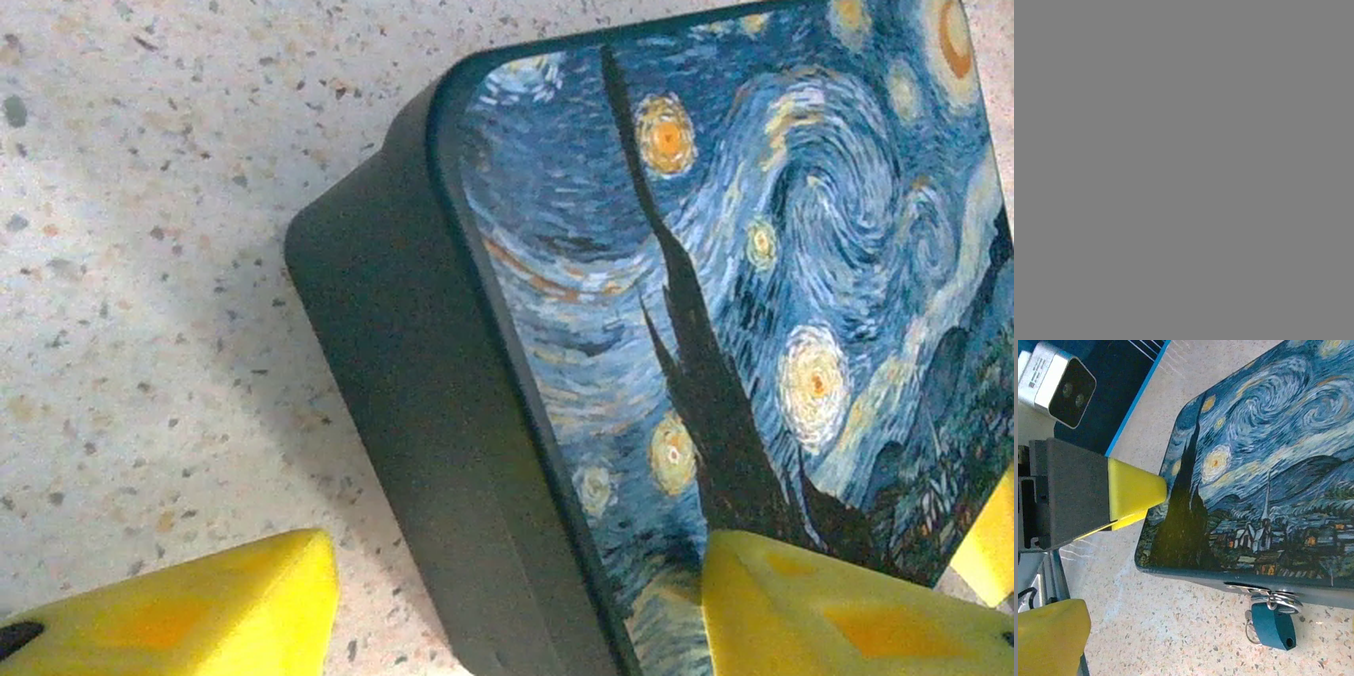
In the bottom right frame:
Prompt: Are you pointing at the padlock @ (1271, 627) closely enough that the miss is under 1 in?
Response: No.

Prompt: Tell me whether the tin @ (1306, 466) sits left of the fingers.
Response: No.

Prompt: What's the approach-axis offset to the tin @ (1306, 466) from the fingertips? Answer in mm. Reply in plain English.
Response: The forward distance from the fingertips along the approach axis to the tin @ (1306, 466) is 31 mm.

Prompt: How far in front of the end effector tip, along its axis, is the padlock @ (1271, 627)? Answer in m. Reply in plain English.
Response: The padlock @ (1271, 627) lies ahead of the gripper tips, along the gripper axis, by 0.029 m.

